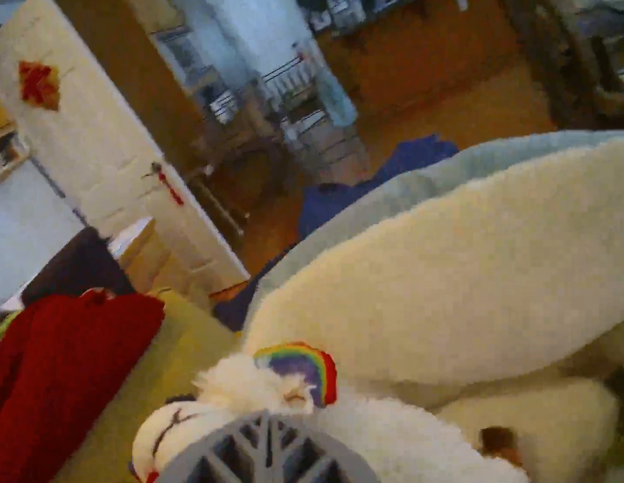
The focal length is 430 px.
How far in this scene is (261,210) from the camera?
359.7 cm

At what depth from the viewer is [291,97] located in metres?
3.305

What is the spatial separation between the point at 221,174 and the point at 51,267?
227.1 centimetres

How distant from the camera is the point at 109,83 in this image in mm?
2196

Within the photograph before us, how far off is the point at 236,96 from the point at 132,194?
1.459m

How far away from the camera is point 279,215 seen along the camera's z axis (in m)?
3.308

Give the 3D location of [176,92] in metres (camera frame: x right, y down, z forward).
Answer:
(-1.029, -1.178, 3.291)

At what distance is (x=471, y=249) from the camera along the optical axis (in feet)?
0.976

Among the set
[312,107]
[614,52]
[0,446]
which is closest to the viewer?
[0,446]

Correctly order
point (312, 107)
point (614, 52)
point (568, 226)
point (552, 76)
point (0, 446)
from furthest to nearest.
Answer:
point (312, 107), point (614, 52), point (552, 76), point (0, 446), point (568, 226)

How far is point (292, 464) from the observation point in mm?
93

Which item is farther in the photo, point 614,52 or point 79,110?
point 79,110

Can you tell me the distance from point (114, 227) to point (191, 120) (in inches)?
47.14

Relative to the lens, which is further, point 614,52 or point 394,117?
point 394,117

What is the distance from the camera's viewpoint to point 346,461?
90 millimetres

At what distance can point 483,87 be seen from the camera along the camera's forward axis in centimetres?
344.1

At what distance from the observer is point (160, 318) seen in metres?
0.743

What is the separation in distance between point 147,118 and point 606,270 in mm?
3583

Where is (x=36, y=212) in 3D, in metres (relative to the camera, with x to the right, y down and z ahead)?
(-1.602, -0.202, 2.299)

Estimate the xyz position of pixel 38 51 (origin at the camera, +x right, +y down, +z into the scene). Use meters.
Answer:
(-1.450, -1.066, 2.112)

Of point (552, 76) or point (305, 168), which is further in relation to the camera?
point (305, 168)

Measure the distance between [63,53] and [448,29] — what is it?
118.43 inches

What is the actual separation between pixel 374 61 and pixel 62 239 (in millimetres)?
3033
